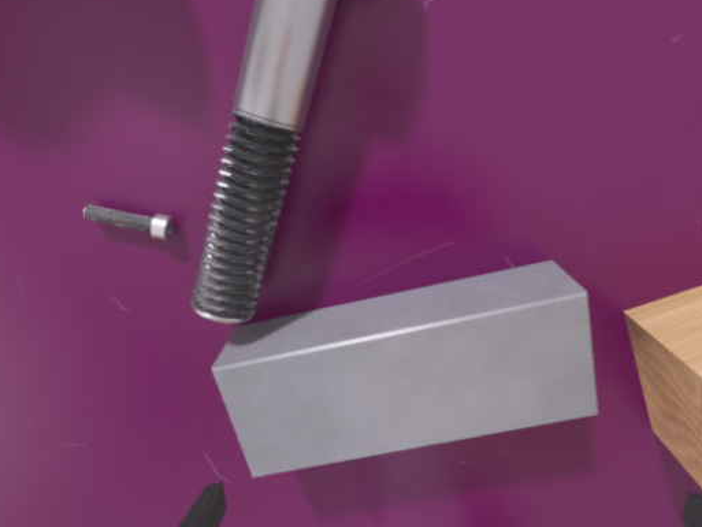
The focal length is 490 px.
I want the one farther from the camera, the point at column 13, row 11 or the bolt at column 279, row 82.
The point at column 13, row 11, by depth.
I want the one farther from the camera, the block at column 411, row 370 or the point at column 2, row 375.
The point at column 2, row 375, by depth.
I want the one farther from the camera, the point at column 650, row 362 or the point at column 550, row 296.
The point at column 650, row 362, by depth.
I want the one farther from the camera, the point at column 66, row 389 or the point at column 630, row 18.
The point at column 66, row 389, by depth.
